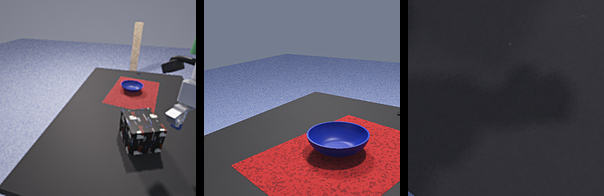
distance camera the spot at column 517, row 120 30.5 cm.
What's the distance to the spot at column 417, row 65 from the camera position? 29.2 cm.
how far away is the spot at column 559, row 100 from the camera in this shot 29.4 cm.
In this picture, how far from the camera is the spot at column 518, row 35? 27.4 cm.
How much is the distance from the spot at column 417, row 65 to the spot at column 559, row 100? 8.4 cm.
